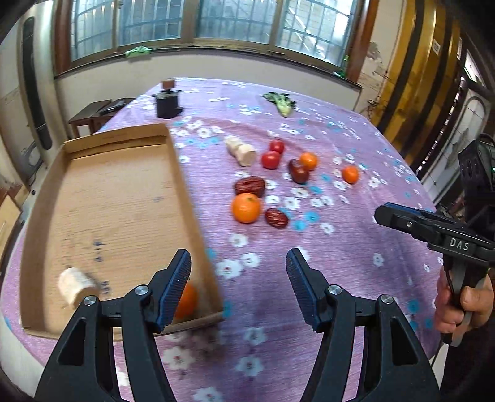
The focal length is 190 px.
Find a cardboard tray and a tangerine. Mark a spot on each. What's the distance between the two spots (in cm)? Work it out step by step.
Cardboard tray: at (112, 212), depth: about 19.6 cm
Tangerine: at (246, 205), depth: about 21.2 cm
Gap across the image: about 16.3 cm
Depth gap = 21.2 - 19.6 = 1.6 cm
Total distance = sqrt(gap across the image^2 + depth gap^2) = sqrt(16.3^2 + 1.6^2) = 16.4 cm
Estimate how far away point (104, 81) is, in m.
1.04
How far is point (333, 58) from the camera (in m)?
1.11
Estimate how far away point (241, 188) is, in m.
0.24
